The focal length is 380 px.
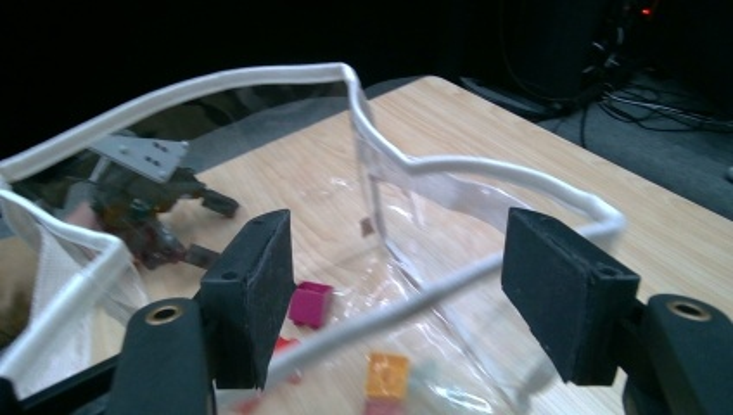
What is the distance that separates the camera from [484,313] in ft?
1.109

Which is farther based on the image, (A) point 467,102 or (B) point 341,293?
(A) point 467,102

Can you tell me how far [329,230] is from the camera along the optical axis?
42.1 centimetres

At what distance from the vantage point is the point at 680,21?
156.8cm

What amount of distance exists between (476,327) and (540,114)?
61.12 inches

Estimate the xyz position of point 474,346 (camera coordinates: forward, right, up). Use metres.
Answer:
(0.312, 0.090, -0.116)

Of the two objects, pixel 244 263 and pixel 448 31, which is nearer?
pixel 244 263

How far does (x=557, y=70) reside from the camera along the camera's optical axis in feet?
4.882

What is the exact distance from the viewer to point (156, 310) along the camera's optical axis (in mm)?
66

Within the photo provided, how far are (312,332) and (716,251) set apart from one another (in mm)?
399

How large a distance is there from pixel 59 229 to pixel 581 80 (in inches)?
69.82

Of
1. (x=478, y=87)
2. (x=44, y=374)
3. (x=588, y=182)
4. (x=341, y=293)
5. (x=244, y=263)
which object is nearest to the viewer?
(x=244, y=263)

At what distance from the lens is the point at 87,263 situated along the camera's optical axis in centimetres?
18.4

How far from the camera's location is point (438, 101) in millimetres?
599

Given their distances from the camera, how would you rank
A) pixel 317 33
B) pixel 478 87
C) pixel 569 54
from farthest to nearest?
pixel 478 87
pixel 569 54
pixel 317 33

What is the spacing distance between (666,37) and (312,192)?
196.3cm

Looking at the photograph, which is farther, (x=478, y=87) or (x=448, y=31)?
(x=478, y=87)

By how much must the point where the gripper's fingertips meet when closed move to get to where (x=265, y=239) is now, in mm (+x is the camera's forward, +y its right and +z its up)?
(-29, -31, -1)

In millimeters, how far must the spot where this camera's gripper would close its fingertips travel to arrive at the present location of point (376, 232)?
260

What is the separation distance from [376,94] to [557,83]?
743mm

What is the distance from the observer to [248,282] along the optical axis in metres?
0.069

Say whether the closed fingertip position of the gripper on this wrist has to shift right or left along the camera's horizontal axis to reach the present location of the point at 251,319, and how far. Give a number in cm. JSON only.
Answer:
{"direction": "left", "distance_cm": 3.0}

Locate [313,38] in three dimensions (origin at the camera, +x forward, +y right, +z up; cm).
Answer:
(133.5, -18.6, 60.2)

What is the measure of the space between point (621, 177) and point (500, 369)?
0.978 feet

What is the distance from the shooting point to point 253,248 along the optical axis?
0.080 m

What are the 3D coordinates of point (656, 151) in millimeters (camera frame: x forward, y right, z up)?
(1438, 1119, 218)

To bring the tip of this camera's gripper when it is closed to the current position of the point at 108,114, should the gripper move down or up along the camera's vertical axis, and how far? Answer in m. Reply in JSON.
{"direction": "up", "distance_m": 0.060}
